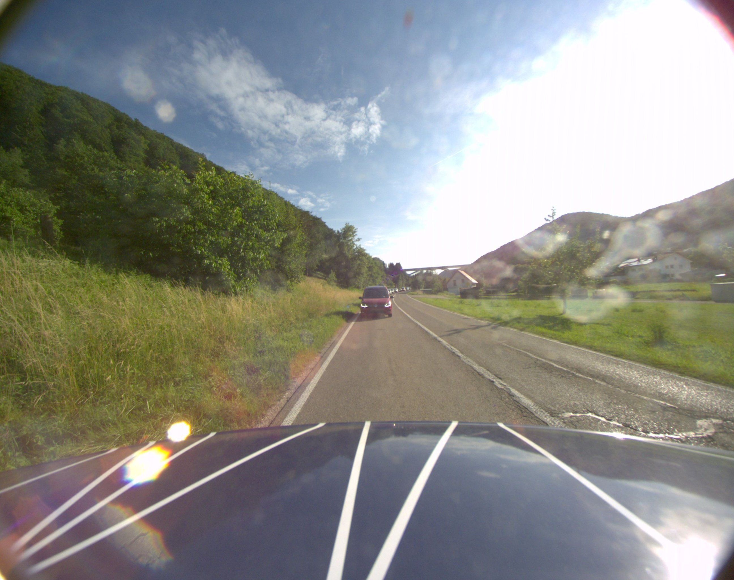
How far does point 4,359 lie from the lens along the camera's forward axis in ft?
11.5

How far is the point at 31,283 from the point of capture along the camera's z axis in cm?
501

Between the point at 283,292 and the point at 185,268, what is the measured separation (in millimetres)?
8296

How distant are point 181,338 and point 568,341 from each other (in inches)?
394

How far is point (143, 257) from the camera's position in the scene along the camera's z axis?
933cm

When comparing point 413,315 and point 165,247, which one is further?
point 413,315

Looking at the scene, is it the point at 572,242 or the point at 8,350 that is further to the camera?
the point at 572,242

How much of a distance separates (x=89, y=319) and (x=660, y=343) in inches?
572

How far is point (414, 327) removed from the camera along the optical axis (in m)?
10.9

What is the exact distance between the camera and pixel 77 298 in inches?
218

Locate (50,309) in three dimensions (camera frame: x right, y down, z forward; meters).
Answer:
(-5.03, 0.26, 4.08)

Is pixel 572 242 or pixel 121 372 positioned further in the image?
pixel 572 242

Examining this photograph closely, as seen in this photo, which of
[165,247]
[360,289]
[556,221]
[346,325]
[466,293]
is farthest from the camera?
[360,289]

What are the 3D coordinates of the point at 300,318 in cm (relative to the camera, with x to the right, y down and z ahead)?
(-319, 119, 1212)

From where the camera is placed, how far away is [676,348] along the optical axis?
295 inches

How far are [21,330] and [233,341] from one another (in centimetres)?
316

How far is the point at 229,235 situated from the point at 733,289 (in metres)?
48.7

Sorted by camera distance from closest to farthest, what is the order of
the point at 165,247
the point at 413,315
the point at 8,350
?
the point at 8,350 < the point at 165,247 < the point at 413,315

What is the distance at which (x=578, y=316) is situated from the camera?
51.9ft

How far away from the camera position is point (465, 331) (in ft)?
31.2

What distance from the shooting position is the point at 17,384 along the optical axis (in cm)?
304

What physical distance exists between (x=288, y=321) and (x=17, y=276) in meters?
6.78

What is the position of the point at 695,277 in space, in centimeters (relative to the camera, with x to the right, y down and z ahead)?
(8790, -405, 6928)
